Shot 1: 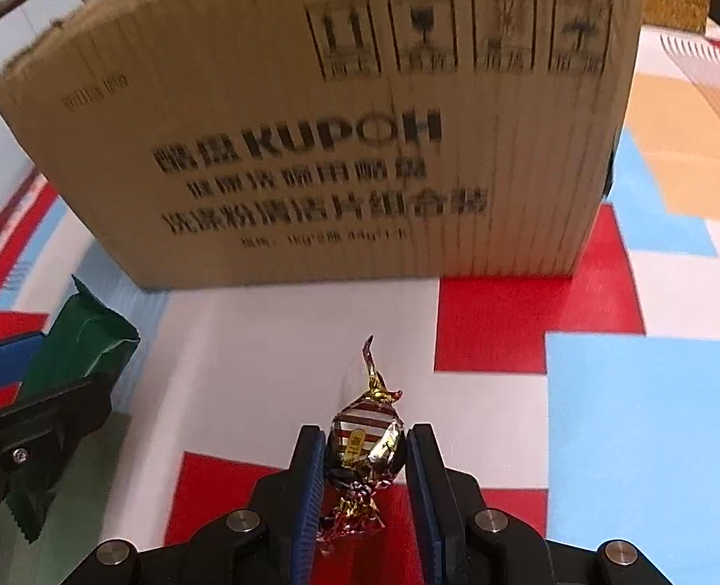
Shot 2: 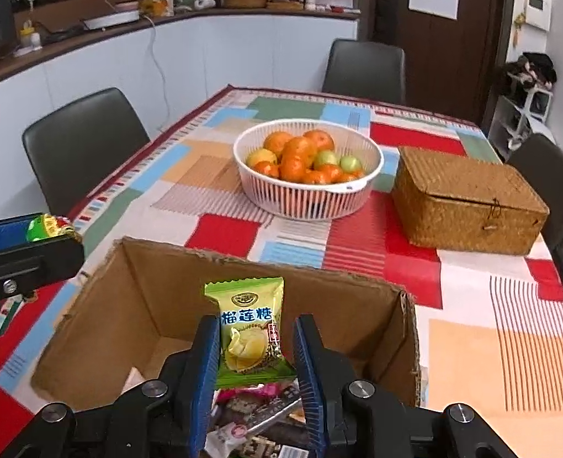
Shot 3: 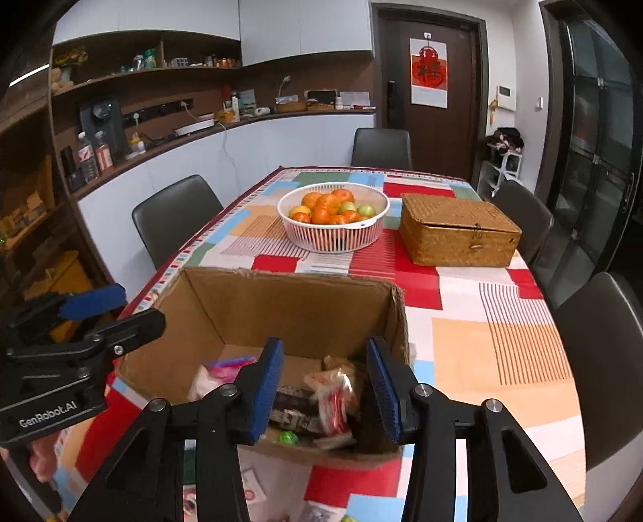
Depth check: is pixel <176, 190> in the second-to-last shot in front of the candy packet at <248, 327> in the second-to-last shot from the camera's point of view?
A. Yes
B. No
B
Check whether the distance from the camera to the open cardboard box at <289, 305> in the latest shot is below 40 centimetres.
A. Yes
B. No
A
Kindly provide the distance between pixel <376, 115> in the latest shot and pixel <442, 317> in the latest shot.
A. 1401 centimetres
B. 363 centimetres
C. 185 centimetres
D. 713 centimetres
C
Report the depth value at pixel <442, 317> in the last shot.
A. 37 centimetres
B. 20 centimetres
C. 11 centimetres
A
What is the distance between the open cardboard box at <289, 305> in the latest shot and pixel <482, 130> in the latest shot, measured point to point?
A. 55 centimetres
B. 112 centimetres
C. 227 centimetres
C
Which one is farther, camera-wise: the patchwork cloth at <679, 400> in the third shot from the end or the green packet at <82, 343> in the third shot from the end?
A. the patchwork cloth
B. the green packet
A
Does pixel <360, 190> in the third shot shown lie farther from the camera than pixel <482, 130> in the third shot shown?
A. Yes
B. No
B
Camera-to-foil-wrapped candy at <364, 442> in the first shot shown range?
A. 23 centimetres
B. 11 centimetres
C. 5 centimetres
B
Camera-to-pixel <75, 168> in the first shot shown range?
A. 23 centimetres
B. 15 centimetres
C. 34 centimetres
B
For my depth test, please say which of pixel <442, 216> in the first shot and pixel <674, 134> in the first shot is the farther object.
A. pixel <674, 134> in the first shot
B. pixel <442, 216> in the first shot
A
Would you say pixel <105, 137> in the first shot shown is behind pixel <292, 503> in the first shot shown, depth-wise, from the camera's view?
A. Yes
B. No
A
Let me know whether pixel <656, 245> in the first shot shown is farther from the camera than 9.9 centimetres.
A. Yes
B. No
A
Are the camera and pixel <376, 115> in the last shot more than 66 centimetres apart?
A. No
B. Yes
B
